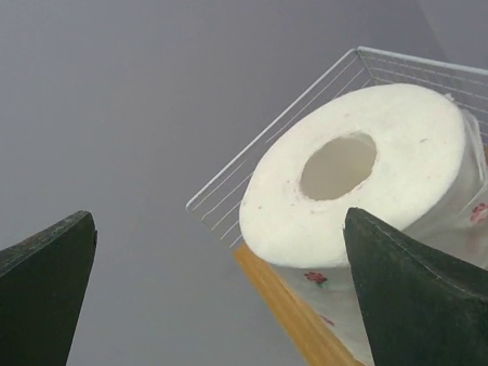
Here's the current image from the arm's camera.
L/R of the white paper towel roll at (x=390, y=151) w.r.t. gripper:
right
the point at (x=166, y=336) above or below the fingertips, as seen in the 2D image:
below
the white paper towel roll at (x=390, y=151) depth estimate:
17 cm
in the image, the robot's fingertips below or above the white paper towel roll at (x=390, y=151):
below
